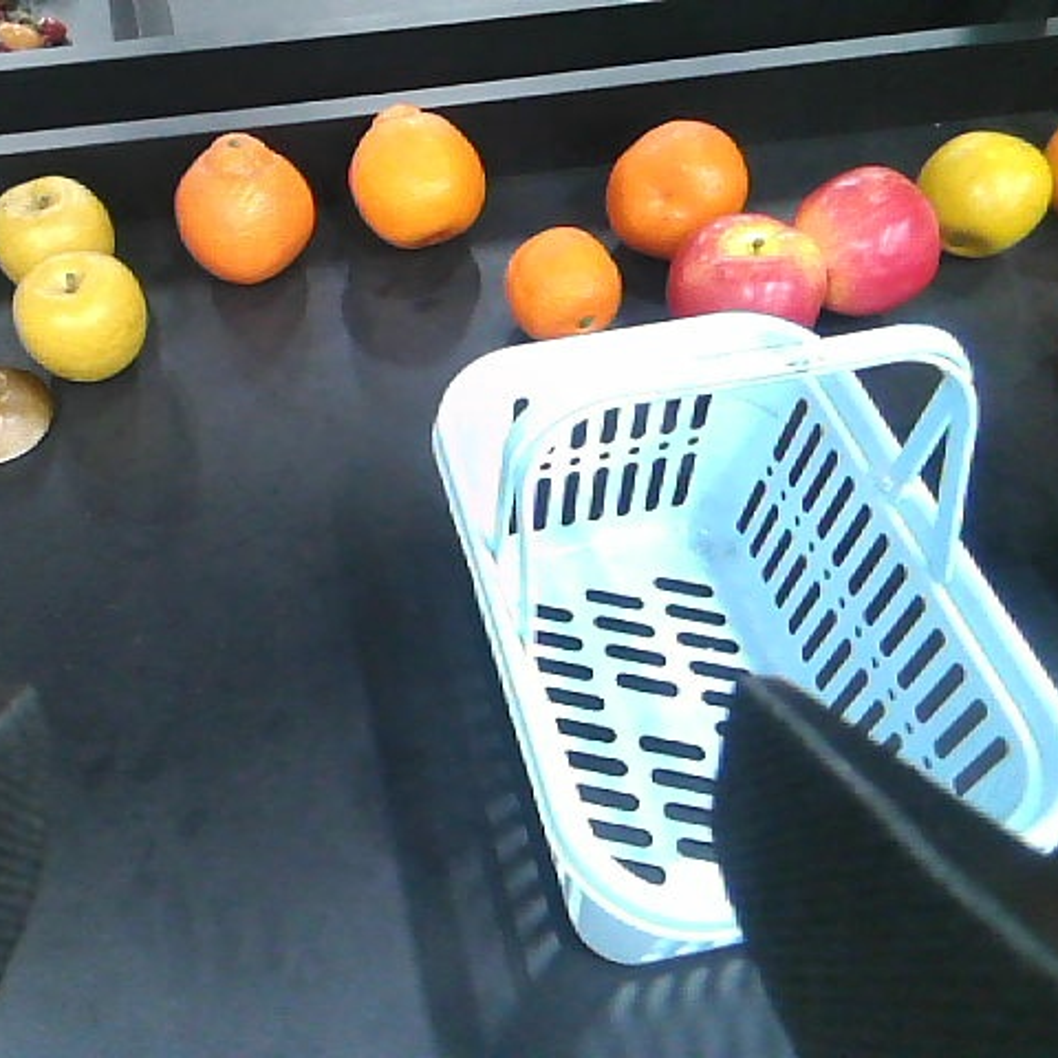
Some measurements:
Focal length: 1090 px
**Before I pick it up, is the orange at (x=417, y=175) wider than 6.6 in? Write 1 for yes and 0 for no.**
0

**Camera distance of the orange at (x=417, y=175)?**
28.5 in

